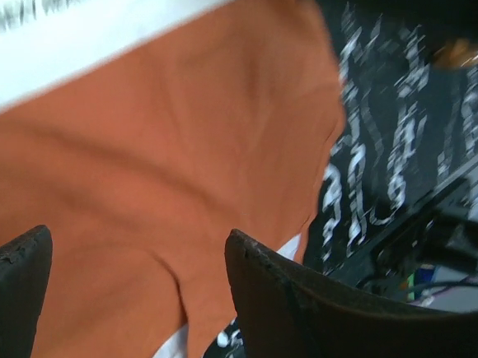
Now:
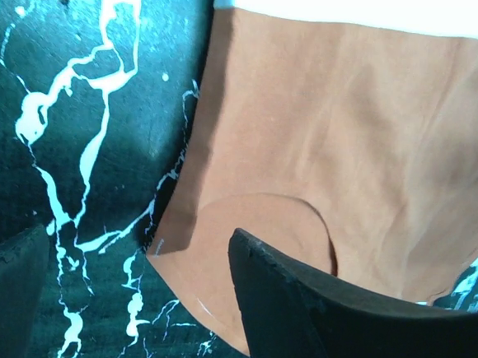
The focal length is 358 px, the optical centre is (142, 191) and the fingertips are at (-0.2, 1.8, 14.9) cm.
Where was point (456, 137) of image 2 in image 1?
[214, 107]
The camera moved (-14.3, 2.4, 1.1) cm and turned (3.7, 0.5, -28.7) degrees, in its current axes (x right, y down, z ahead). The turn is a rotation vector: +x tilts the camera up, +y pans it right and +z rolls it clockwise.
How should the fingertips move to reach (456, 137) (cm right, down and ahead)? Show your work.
In image 1: (214, 107)
Lens distortion: small
Corrected for the turn = (214, 107) rotated by (-3.7, -0.5, 28.7) degrees = (236, 174)
Parallax in x = 236 - 456 = -220 px
Pixels from centre = 236 - 142 = 94 px
Depth = (focal length · move right - pixels from centre · move ahead) / parallax = (358 · (-14.3) - 94 · 1.1) / (-220) = (-5119.4 - 103.4) / (-220) = -5222.8 / (-220) = 23.7 cm
Right of the camera ≈ 21.1 cm
Down from the camera ≈ -3.7 cm
Offset = (right, down, depth) - fingertips = (21.1, -3.7, 23.7) - (-0.2, 1.8, 14.9) = (21.3, -5.5, 8.8) cm
Between the fingers? no
